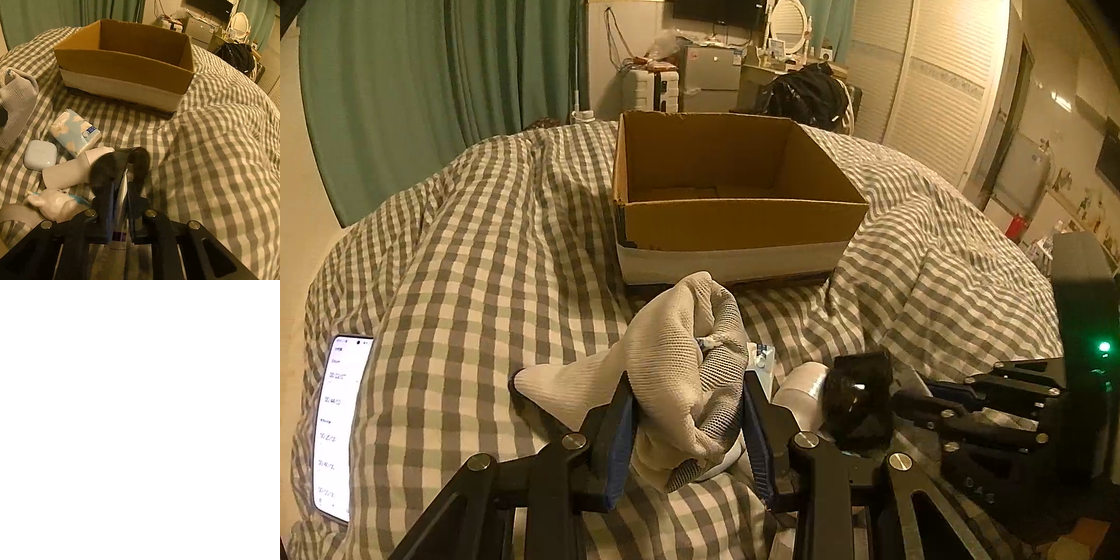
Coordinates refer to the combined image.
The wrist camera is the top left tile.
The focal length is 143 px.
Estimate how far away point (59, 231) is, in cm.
6.1
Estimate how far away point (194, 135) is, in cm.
18.0
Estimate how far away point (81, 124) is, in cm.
20.0
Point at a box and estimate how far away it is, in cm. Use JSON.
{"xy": [126, 62], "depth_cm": 16.5}
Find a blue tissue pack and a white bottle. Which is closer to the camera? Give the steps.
Blue tissue pack: at (75, 131), depth ≈ 19.6 cm
White bottle: at (71, 171), depth ≈ 16.2 cm
Comparison: 16.2 < 19.6
Closer to the camera: white bottle
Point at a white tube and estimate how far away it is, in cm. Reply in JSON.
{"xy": [120, 215], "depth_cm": 9.2}
